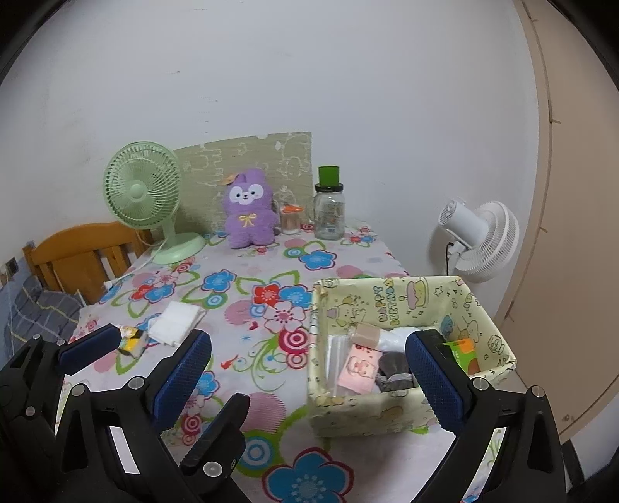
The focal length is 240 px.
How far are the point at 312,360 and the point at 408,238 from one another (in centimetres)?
74.5

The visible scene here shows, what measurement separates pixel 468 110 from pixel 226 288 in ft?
3.162

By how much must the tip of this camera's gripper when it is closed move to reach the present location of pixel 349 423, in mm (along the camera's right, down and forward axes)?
(33, 94, 35)

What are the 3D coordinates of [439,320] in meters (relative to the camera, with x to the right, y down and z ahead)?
(0.188, 0.078, 0.297)

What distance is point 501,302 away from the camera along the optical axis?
3.326 feet

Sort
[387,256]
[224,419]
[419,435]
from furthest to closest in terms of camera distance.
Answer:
[387,256] > [419,435] > [224,419]

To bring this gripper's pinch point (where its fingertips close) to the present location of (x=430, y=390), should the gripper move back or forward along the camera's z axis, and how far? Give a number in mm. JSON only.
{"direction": "back", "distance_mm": 49}

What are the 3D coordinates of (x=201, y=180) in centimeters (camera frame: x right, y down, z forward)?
(-32.4, -25.9, 64.5)

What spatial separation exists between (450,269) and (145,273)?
3.037 feet

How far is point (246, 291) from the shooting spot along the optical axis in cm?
44.0

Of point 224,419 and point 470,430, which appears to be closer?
point 470,430

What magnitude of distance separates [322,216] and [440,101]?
59.1cm

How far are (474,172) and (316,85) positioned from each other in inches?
25.72

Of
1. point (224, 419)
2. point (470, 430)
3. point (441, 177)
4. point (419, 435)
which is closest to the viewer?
point (470, 430)

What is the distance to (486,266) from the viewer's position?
0.559m

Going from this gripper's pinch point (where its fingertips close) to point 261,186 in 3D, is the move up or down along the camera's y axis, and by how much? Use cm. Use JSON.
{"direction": "up", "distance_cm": 24.9}

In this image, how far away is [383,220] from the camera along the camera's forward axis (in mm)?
768

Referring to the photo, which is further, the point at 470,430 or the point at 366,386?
the point at 366,386

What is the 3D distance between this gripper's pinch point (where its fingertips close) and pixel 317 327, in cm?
9.0

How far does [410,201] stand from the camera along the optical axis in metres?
0.742

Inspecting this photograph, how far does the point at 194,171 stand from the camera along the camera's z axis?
62.8cm

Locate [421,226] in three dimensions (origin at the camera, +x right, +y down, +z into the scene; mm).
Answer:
(414, -141, 793)

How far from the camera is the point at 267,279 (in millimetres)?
472

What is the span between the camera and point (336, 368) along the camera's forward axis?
267mm

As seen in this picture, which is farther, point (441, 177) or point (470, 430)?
point (441, 177)

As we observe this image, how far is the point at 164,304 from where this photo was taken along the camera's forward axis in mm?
408

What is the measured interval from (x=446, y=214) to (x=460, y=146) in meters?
0.289
